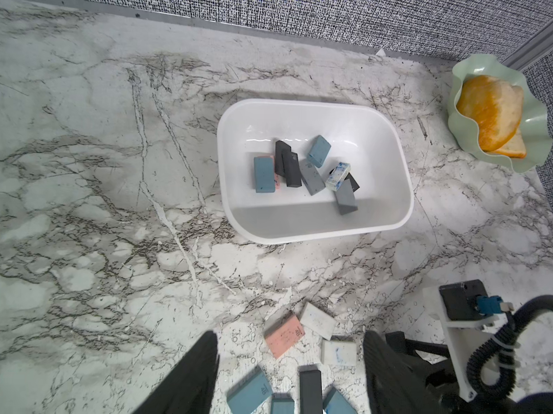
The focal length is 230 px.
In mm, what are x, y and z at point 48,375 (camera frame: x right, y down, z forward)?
(-207, 144, 219)

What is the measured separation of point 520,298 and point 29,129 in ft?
2.383

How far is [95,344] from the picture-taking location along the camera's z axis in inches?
9.13

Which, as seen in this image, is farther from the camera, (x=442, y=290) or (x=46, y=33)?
(x=46, y=33)

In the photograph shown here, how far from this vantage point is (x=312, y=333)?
0.919 ft

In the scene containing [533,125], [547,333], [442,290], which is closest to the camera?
[442,290]

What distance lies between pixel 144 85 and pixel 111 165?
11.0 centimetres

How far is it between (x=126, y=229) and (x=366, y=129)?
32.8 centimetres

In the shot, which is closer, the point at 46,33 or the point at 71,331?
the point at 71,331

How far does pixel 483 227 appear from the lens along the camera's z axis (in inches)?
15.39

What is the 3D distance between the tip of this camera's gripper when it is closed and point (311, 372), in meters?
0.214

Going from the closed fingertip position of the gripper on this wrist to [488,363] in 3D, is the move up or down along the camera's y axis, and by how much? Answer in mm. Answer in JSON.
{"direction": "down", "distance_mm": 68}

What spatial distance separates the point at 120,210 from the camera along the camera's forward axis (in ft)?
0.876

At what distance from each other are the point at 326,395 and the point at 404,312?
0.147 meters

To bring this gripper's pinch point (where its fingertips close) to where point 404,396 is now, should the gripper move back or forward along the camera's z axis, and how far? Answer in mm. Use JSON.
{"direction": "back", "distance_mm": 34}

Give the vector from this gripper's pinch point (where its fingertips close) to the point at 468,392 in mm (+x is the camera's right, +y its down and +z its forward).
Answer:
(152, 89, 84)

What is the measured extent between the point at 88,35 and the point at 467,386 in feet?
1.765

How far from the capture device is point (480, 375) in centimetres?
17.9

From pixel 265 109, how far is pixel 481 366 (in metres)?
0.311

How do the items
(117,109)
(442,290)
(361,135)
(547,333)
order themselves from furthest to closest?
(547,333), (361,135), (117,109), (442,290)

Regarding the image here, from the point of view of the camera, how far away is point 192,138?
1.013 ft

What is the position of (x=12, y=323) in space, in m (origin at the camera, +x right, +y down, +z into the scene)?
(-0.242, 0.100, 0.223)

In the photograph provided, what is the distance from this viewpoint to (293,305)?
28.3cm

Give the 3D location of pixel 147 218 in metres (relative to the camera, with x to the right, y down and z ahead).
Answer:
(-0.146, 0.013, 0.271)

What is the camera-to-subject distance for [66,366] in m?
0.223

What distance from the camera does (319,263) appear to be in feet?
1.003
